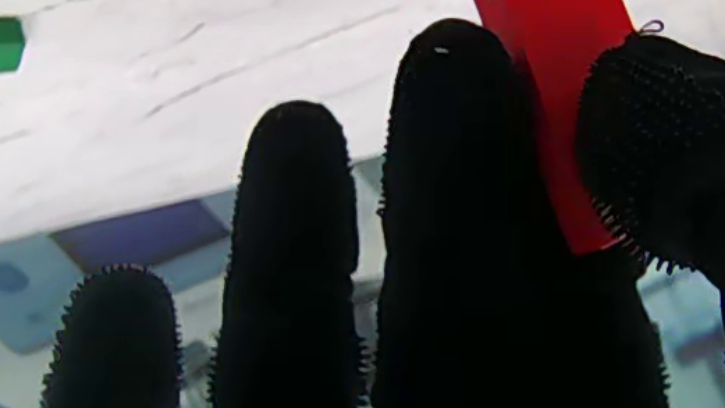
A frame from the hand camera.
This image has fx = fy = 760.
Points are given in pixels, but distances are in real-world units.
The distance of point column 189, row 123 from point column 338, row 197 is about 20.4 centimeters.
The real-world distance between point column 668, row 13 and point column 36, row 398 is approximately 52.1 centimeters.
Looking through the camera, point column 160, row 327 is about 14.1 centimeters away.
